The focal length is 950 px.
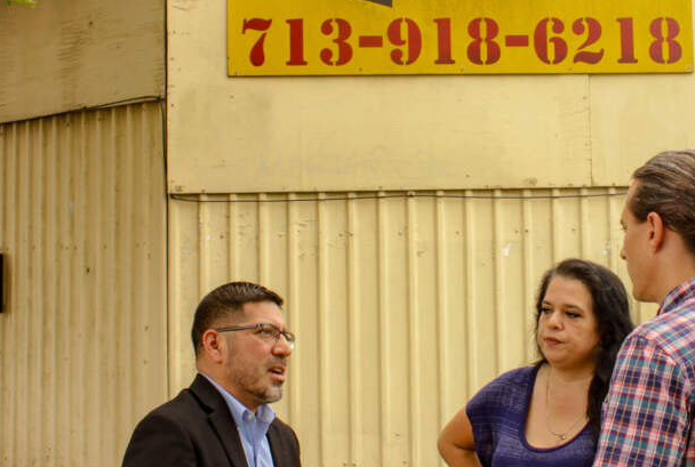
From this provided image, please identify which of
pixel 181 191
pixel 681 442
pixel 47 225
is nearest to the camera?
pixel 681 442

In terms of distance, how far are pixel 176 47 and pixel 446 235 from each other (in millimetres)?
2041

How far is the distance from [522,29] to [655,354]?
14.2ft

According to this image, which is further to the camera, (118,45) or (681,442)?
(118,45)

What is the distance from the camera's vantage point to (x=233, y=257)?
586 centimetres

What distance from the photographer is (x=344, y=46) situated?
5844 mm

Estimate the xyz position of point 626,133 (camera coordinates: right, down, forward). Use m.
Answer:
(1.74, -0.63, 5.97)

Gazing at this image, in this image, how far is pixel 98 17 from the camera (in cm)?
649

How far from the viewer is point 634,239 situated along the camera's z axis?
83.8 inches

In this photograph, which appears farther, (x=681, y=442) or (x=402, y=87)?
(x=402, y=87)

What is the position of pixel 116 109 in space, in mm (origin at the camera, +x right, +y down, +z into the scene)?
(-1591, -856, 6452)

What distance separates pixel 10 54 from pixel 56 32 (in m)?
0.52

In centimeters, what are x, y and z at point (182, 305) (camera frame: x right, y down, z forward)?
(-102, 44, 580)

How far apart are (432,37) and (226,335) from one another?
365cm

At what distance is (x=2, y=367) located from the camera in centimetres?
700

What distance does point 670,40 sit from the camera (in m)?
5.99

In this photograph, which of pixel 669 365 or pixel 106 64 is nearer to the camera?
pixel 669 365

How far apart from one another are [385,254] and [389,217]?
23 centimetres

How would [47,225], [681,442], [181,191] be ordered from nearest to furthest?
[681,442]
[181,191]
[47,225]

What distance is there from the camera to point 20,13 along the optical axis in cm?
697

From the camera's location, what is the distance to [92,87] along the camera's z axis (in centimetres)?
651

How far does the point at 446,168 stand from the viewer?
5920 millimetres

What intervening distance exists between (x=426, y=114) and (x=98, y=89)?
7.52ft
